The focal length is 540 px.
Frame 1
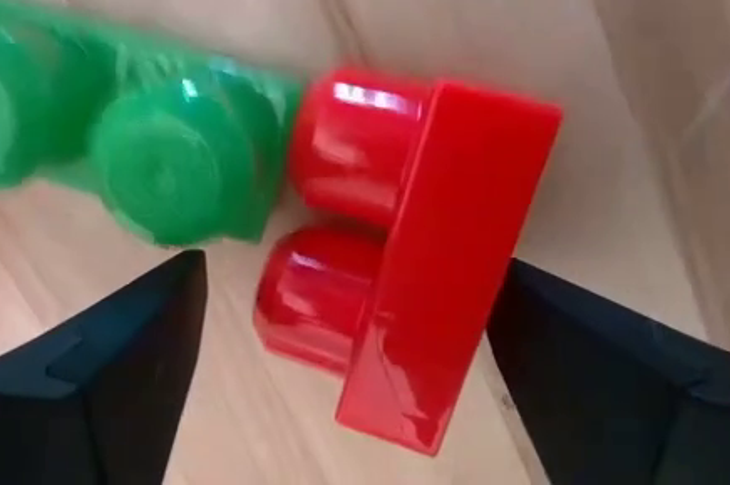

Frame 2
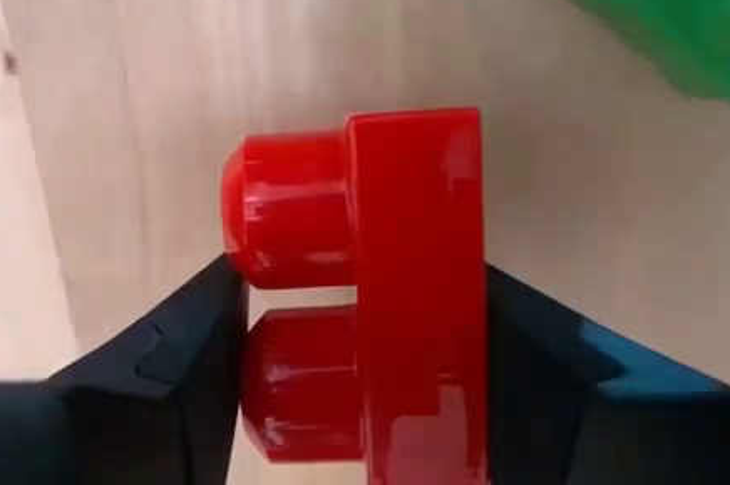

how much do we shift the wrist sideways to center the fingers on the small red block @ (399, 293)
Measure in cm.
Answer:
It's 0.6 cm to the right.
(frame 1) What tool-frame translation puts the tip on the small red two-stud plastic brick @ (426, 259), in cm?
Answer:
That's 0.9 cm to the right, 1.8 cm up and 2.5 cm back.
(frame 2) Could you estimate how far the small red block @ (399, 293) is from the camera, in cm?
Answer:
That's 8.1 cm.
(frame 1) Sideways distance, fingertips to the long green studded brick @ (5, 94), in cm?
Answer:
It's 5.3 cm to the left.
